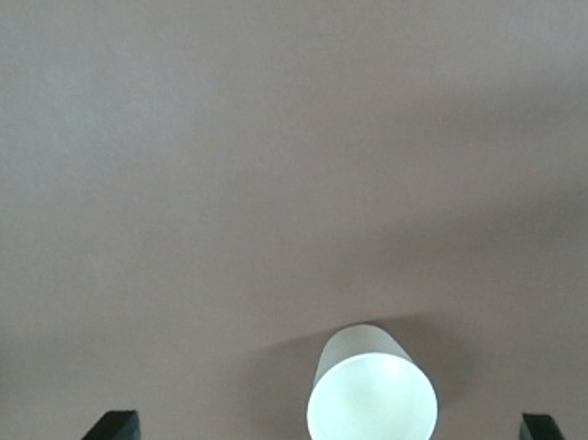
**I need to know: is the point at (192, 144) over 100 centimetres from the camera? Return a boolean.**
false

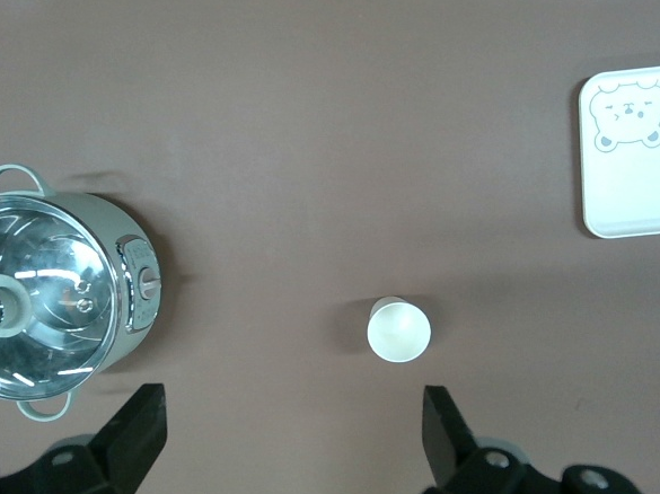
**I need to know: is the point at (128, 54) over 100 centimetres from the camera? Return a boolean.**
false

